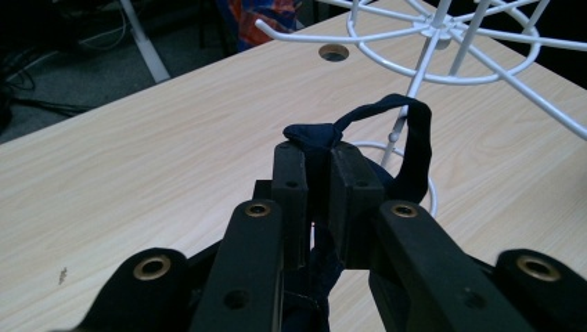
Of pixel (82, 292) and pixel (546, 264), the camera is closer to pixel (546, 264).
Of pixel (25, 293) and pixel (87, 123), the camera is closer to pixel (25, 293).
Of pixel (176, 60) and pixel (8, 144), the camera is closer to pixel (8, 144).
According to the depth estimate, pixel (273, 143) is 38.7cm from the camera.
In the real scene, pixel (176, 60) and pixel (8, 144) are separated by 134.0cm, point to point.
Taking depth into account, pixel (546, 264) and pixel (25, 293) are 38.9cm apart.
